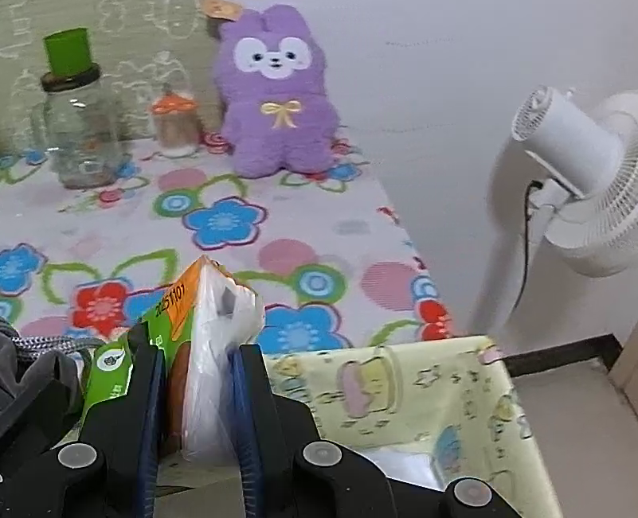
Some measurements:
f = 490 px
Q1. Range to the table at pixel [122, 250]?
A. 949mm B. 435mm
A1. B

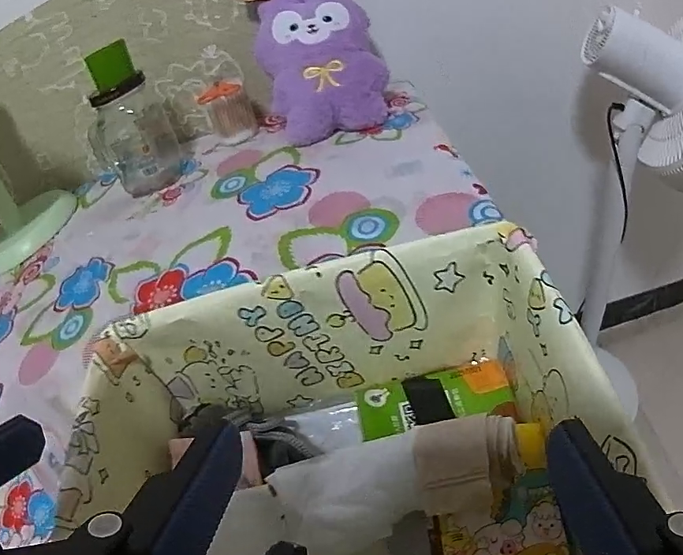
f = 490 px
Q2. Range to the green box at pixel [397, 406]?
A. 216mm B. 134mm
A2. A

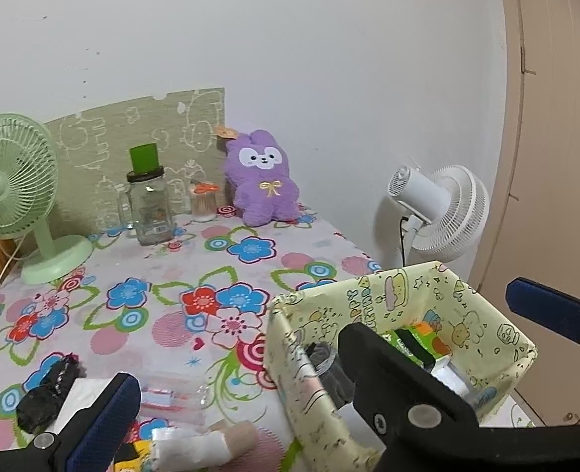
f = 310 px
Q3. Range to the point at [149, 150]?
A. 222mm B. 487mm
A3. B

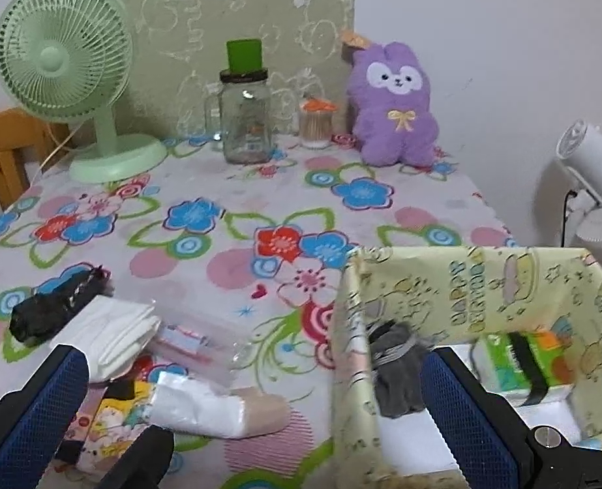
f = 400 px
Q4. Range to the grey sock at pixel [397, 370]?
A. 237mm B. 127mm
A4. A

